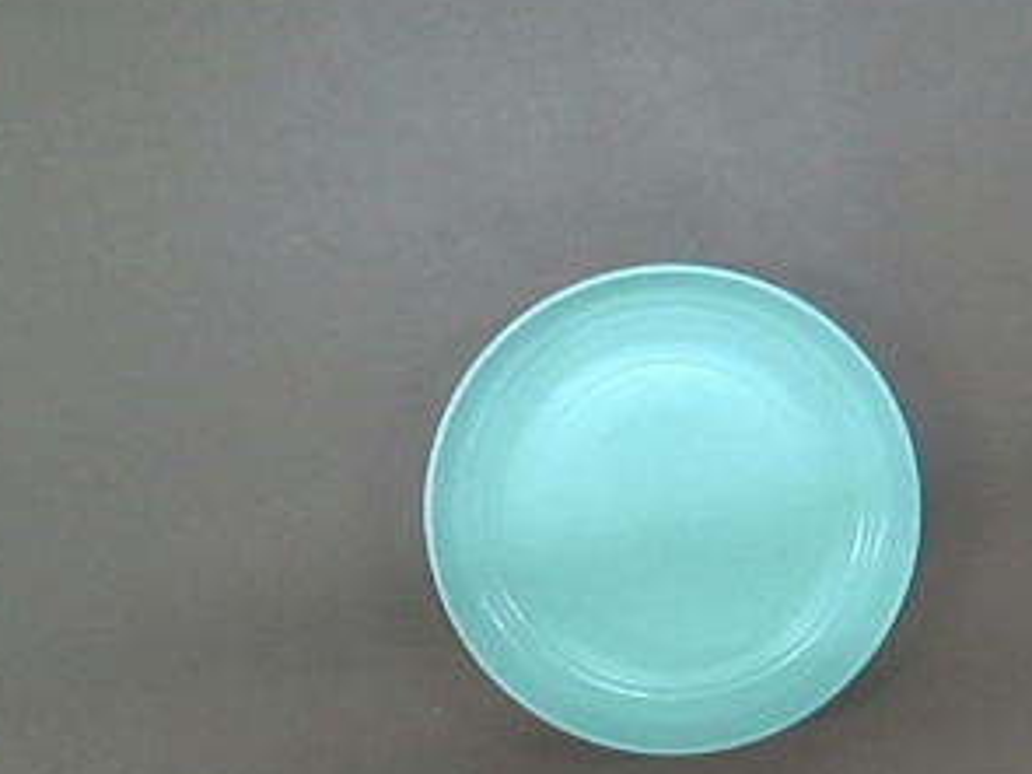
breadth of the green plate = 19.8 cm
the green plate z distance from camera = 55.9 cm
